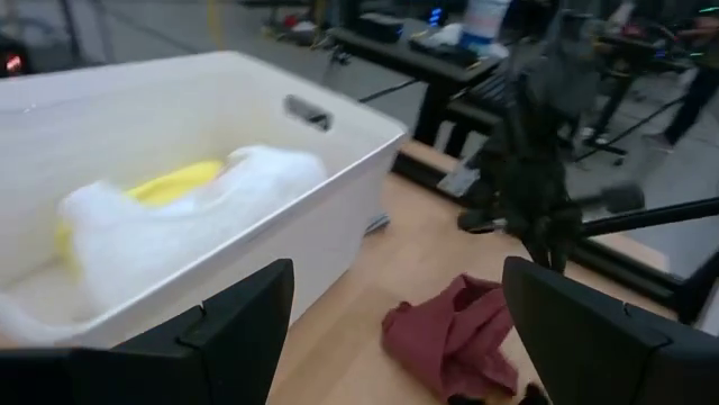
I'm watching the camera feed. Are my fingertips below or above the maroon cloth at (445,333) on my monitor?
Above
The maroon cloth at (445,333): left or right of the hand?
Right
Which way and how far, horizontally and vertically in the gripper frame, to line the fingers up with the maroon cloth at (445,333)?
Right: 8.6 centimetres, down: 22.9 centimetres
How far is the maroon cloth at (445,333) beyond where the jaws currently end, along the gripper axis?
25.2 centimetres
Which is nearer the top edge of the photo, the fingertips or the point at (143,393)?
The fingertips
